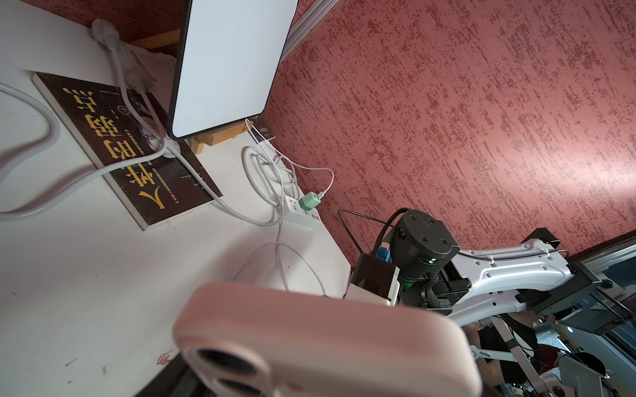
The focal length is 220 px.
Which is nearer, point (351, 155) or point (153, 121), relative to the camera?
point (153, 121)

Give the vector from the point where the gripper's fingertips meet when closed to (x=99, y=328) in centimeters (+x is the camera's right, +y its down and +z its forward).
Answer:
(-19.4, 6.0, 10.5)

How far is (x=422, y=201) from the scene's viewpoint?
723 millimetres

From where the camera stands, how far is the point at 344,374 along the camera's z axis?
46 mm

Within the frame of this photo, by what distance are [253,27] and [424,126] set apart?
1.734 ft

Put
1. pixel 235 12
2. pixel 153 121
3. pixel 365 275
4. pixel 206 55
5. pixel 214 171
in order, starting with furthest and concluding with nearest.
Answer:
pixel 214 171 → pixel 153 121 → pixel 235 12 → pixel 206 55 → pixel 365 275

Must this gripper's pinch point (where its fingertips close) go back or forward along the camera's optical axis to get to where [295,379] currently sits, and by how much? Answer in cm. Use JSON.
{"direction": "back", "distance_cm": 4.6}

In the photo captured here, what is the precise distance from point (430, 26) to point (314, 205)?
0.57 m

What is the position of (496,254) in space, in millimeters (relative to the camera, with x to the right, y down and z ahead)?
(275, 83, 340)

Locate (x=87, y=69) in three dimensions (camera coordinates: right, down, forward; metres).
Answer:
(-0.331, -0.174, 0.324)

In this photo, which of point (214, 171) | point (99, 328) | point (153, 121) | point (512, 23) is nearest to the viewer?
point (99, 328)

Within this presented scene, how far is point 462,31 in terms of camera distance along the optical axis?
1.982 ft

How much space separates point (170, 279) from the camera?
0.27 metres

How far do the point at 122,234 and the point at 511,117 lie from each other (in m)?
0.88

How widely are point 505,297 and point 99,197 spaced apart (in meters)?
0.62

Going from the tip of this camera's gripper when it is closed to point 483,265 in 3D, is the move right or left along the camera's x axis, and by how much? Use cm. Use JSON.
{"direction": "right", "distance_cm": 23.9}

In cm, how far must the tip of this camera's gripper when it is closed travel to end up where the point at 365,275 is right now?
8.0

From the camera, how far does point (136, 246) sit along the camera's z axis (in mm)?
257

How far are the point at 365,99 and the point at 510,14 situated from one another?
15.76 inches

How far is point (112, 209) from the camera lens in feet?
0.84

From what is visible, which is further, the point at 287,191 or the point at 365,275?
the point at 287,191

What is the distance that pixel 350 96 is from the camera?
0.71 metres

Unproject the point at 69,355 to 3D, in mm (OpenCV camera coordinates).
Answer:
(-197, 119, 178)

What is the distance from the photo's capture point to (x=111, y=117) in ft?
0.99

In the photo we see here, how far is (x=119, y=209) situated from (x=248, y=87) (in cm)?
33.5

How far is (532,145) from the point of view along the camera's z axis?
618 millimetres
